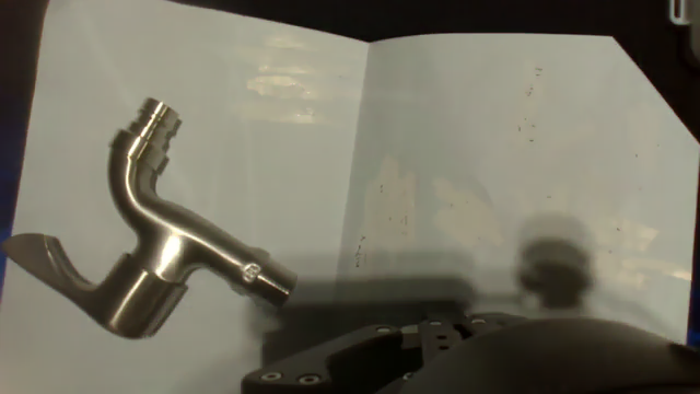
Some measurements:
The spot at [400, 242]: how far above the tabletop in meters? 0.00 m
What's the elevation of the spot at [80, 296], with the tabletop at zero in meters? 0.02 m
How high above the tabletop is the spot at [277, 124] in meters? 0.00 m
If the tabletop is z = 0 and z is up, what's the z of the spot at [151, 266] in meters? 0.02 m
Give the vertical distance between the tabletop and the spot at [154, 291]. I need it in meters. 0.02 m
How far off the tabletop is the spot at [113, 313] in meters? 0.02 m
